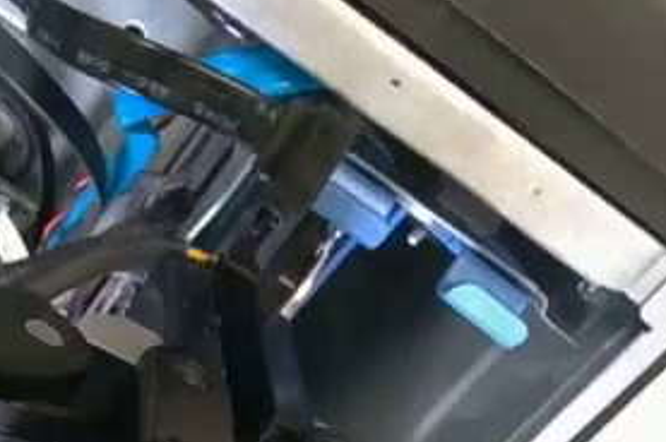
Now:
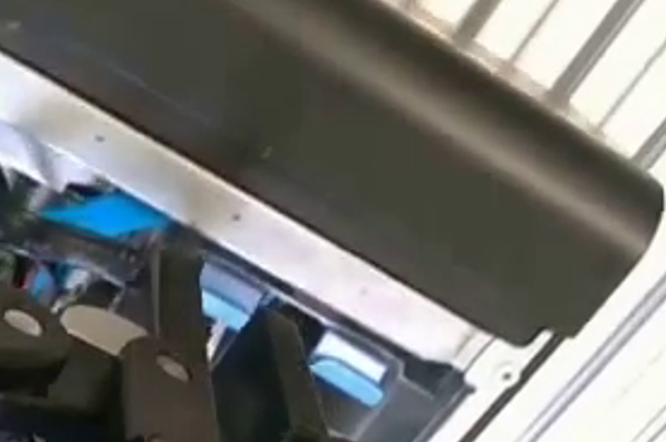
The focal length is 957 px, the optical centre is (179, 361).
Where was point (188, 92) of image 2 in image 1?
out of view
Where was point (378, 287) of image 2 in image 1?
[556, 186]
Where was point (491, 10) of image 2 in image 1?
out of view
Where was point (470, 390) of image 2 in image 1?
[642, 329]
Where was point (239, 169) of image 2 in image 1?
[409, 18]
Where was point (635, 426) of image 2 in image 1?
out of view
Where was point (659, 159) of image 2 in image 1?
out of view
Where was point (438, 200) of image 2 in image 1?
[647, 78]
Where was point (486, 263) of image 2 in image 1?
out of view
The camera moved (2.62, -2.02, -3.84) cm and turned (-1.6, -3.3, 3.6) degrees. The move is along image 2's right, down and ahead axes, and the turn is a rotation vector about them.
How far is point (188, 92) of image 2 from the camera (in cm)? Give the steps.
Match in image 1: out of view, so can't triangulate
Depth ≈ 16.3 cm
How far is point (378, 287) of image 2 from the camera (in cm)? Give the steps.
Match in image 1: (556, 186)
Lens distortion: small
Corrected for the turn = (556, 186) rotated by (1.6, 3.3, -3.6) degrees = (611, 128)
Shift in x = 611 − 378 = 233 px
Pixels from centre = 611 − 179 = 432 px
Depth = (focal length × move right − pixels from centre × move ahead) / shift = (957 × 2.62 − 432 × (-3.84)) / 233 = (2507.34 − (-1658.88)) / 233 = 4166.22 / 233 = 17.9 cm
